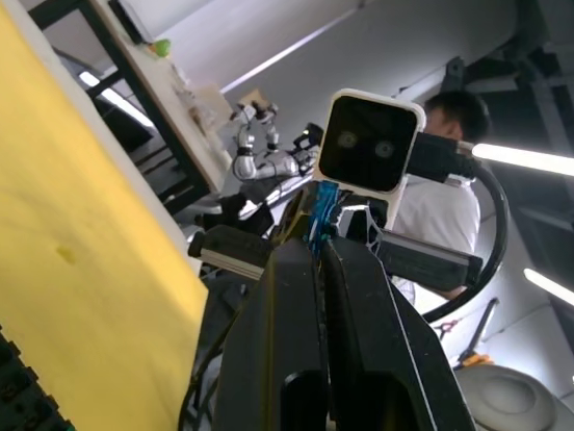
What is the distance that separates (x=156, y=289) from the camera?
0.432m

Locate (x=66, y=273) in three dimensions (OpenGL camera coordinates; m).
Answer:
(-0.164, -0.043, -0.298)

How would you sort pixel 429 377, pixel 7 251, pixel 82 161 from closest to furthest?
pixel 429 377, pixel 7 251, pixel 82 161

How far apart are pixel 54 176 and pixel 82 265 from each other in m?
0.105

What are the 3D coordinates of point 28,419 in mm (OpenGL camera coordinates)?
(-108, -85, -166)

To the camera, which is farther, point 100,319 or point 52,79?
point 52,79

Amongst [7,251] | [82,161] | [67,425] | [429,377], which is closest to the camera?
[429,377]

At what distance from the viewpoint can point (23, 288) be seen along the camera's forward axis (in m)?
0.246

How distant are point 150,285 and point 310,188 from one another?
0.354 meters

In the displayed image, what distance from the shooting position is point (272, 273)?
2.95 inches

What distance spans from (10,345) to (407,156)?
19.8 centimetres

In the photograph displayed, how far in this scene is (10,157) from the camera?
1.068ft

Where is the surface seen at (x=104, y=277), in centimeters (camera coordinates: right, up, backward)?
(-15.6, -5.3, -34.6)

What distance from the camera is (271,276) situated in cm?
7.4

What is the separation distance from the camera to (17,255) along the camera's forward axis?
0.260 metres

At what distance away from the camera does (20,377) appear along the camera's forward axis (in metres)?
0.174

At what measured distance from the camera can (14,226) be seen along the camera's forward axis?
276 millimetres

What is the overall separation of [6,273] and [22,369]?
89 millimetres

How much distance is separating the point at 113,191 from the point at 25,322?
0.285 m

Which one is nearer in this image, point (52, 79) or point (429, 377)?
point (429, 377)

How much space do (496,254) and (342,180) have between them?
7.9cm

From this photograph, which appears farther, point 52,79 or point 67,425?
point 52,79

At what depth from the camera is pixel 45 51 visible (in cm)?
57.5
